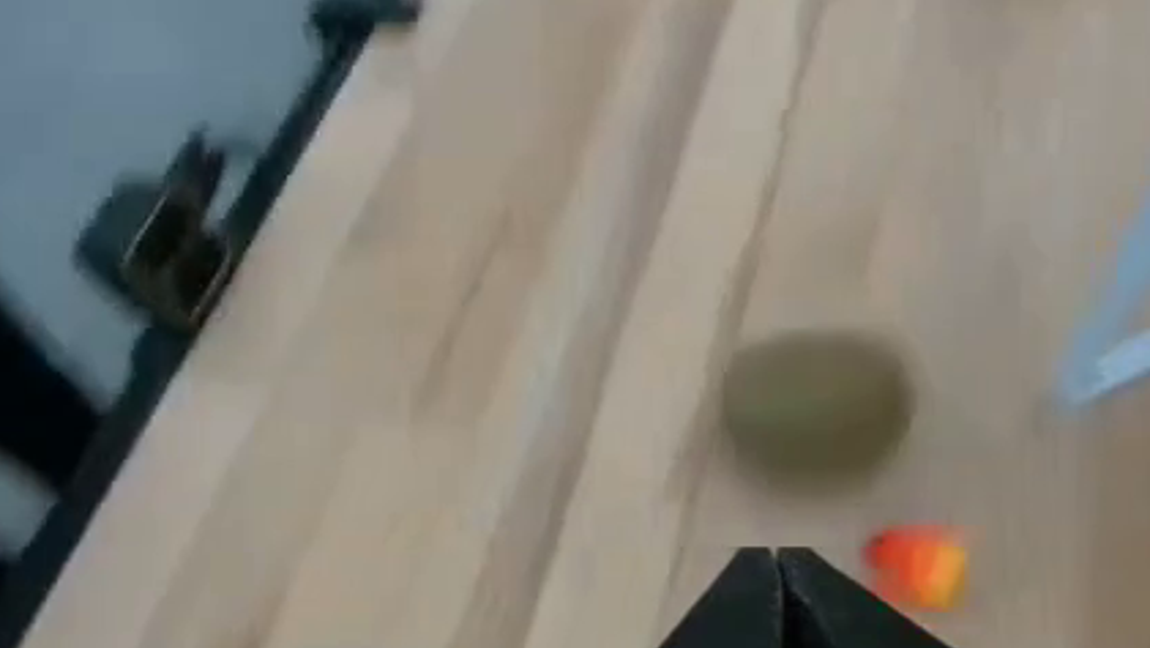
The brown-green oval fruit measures 7 cm across.
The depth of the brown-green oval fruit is 31 cm.
